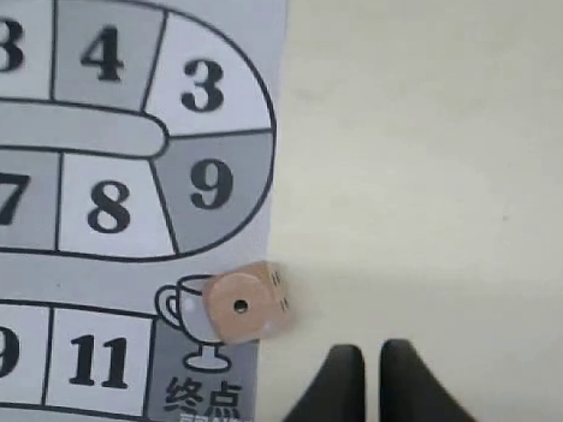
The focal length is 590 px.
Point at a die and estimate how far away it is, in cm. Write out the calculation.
Position in the image: (246, 298)
Edges: (208, 313), (284, 293)
Size in the image = √((284 − 208)² + (313 − 293)²) = 79 px
Actual size ≈ 3.2 cm
Distance from the camera = focal length × actual size / size in the image = 590 × 3.2 / 79 = 23.9 cm
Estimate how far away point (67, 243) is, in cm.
26.9
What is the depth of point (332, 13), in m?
0.260
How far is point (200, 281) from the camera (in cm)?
26.9
